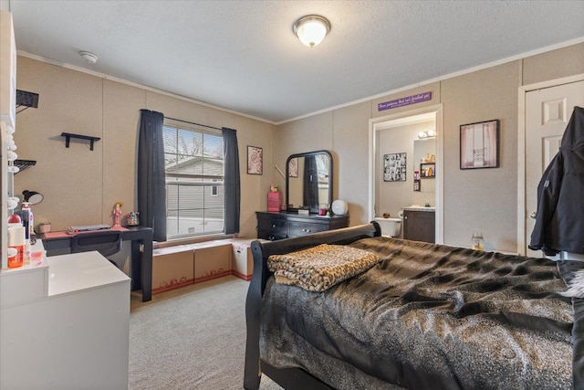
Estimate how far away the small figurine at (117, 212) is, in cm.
310.7
